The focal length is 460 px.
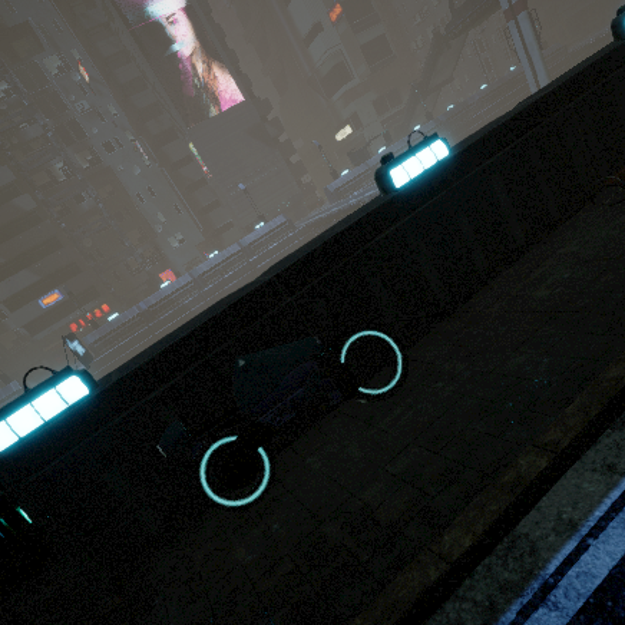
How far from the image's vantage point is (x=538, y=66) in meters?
46.7

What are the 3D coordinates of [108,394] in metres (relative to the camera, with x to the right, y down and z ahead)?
(-2.37, 0.99, 5.34)

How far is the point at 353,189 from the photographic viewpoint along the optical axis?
5421 cm

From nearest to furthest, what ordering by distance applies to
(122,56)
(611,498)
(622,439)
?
(611,498) < (622,439) < (122,56)

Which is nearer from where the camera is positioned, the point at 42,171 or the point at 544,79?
the point at 544,79

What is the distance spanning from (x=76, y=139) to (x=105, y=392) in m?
57.6

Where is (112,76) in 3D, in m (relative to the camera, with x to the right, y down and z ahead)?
(-22.89, -26.53, 57.60)

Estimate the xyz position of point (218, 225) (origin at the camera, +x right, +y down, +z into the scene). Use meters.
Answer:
(-12.03, -10.71, 61.66)

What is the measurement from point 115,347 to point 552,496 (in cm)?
4519

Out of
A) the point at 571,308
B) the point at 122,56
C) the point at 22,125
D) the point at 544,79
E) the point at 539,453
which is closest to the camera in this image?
the point at 539,453

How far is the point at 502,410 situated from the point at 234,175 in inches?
2319

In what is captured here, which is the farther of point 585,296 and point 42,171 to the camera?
point 42,171

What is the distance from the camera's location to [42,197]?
50.8 metres

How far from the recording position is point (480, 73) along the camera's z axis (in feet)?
257

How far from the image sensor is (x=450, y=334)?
652cm

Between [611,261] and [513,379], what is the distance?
2.50 metres

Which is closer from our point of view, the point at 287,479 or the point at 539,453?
the point at 539,453

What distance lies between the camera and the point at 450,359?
19.2ft

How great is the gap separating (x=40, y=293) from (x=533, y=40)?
54845mm

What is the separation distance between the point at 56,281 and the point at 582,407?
182ft

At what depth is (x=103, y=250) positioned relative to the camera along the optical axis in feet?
180

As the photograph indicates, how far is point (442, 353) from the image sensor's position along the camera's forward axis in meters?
6.14

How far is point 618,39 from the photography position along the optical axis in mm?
8864
